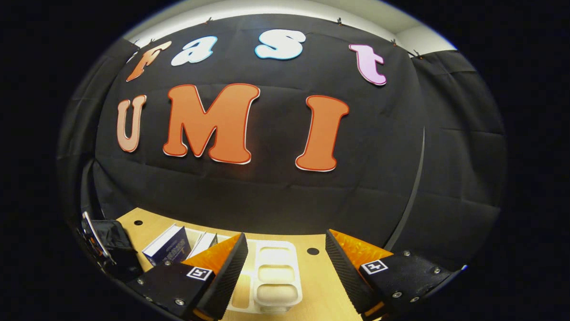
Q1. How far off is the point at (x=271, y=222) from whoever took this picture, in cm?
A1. Around 59.6 cm.

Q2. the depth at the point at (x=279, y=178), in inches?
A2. Around 20.7 in.

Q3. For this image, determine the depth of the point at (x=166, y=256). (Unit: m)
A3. Around 0.171 m.

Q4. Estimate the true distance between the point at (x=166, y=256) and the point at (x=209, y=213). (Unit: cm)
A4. Around 40.4 cm.

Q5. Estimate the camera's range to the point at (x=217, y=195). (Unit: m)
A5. Around 0.534 m.

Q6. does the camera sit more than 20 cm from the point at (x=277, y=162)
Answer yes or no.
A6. Yes.

